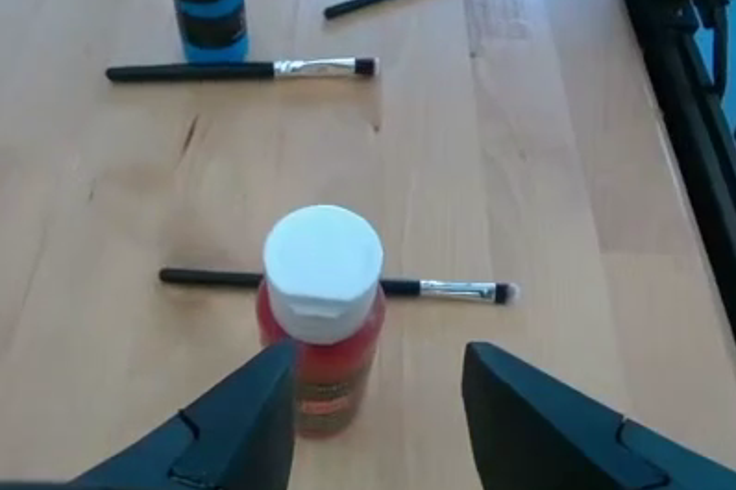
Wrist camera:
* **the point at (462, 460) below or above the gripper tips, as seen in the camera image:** Below.
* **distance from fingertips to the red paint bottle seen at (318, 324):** 2.9 cm.
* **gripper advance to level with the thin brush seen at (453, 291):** 12.6 cm.
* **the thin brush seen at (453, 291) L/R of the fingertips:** Right.
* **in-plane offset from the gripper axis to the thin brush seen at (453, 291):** Right: 4.2 cm, then down: 3.8 cm.
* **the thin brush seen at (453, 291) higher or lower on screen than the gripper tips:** Higher.
